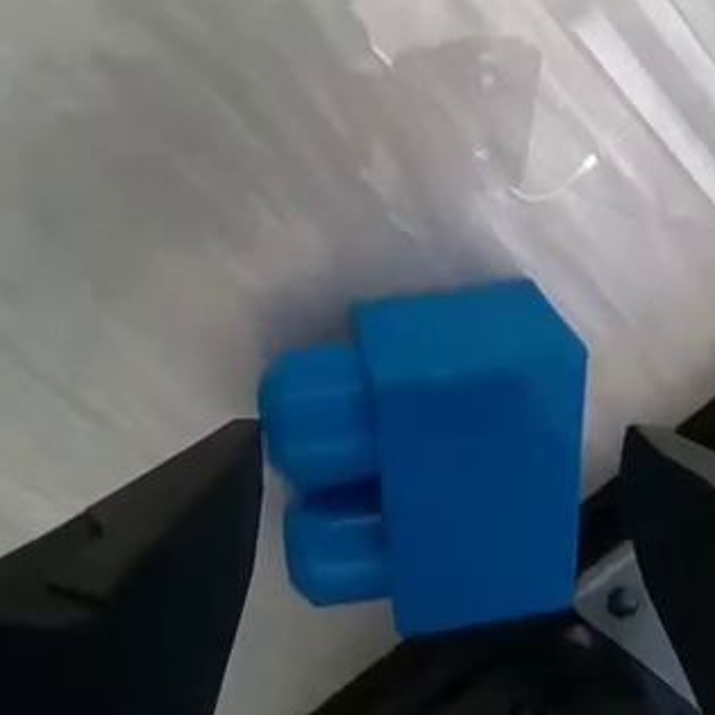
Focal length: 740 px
To fit around the blue block at (x=423, y=421), the fingers should spread 54 mm.
The blue block at (x=423, y=421) sits 129 mm from the camera.
